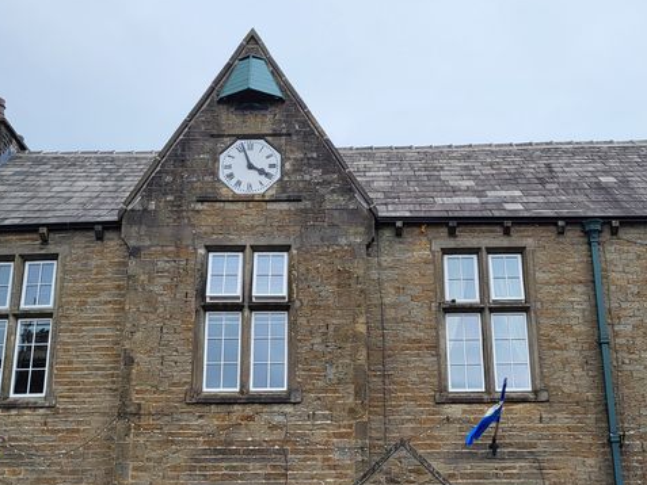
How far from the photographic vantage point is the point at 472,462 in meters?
14.5

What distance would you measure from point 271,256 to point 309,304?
120 centimetres

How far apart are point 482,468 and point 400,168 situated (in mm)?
6830

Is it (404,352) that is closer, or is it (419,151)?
(404,352)

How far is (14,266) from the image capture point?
651 inches

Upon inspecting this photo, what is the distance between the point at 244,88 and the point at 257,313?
4.31 m

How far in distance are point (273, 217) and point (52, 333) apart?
4407mm

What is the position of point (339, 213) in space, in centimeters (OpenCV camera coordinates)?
(29, -51, 1600)

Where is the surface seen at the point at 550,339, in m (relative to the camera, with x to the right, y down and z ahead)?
(3.93, 1.68, 15.36)

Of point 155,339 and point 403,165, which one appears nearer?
point 155,339

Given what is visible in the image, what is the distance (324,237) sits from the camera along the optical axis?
1582cm

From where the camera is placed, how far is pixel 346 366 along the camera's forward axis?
14825 millimetres

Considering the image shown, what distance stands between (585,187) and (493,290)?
3316 millimetres

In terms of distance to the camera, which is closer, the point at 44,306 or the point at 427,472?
the point at 427,472

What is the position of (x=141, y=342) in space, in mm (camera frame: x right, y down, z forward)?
(-3052, 1681, 15122)

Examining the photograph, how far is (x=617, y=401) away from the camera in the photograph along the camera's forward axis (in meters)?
14.9

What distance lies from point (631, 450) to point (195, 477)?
718 cm

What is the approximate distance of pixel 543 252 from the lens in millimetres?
16058

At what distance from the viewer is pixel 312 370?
14840 millimetres

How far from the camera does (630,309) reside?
51.2 feet

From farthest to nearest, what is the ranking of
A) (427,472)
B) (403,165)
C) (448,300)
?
(403,165)
(448,300)
(427,472)

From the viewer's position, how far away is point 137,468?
46.7 feet

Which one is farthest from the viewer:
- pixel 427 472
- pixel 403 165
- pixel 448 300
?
pixel 403 165
